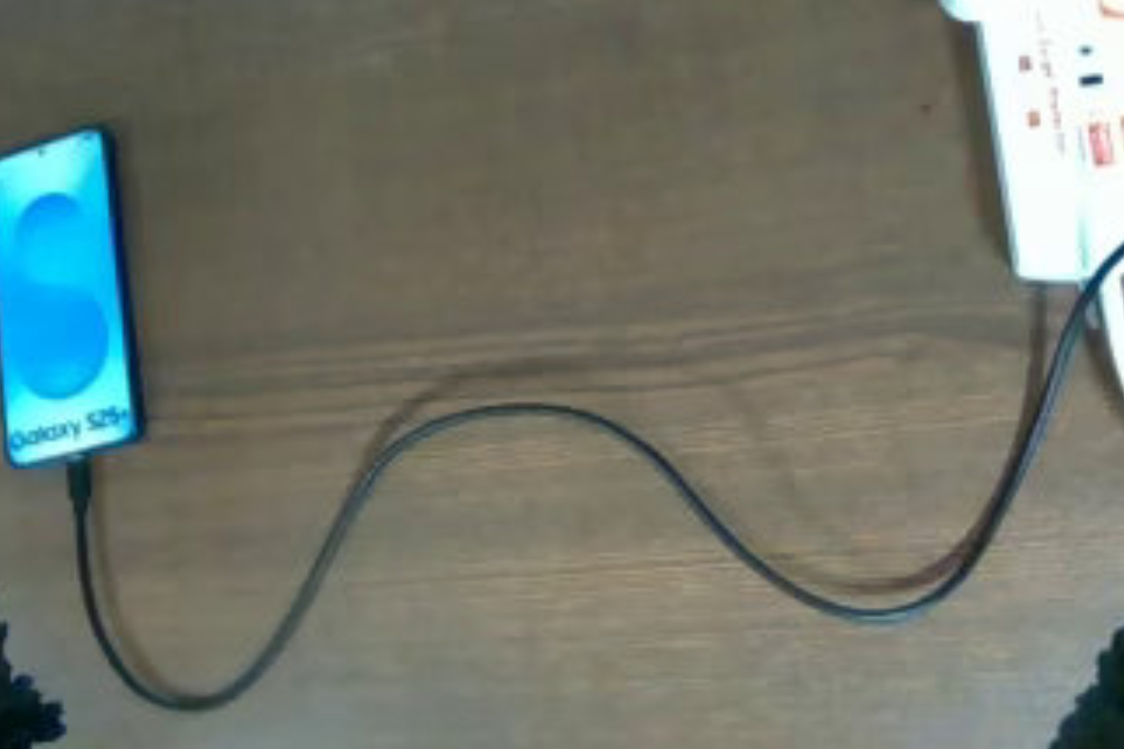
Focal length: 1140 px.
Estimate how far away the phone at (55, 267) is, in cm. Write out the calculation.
Real span ≈ 15.7 cm
Opposite edges: (43, 141), (74, 451)
Span in pixels = √((74 - 43)² + (451 - 141)²) = 312 px
Distance from the camera = focal length × real span / span in pixels = 1140 × 15.7 / 312 = 57.4 cm
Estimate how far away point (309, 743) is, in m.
0.490
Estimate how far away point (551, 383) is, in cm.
49.1
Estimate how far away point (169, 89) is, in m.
0.570
